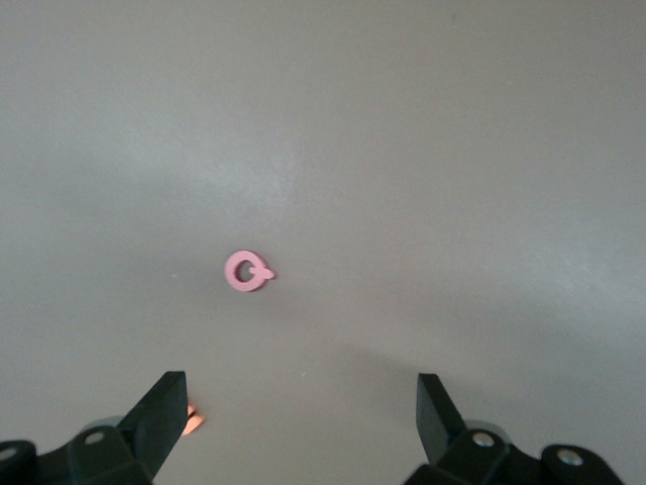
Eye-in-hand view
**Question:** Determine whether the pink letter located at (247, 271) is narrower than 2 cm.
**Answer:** no

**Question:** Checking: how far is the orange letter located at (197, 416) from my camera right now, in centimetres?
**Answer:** 32.7 cm

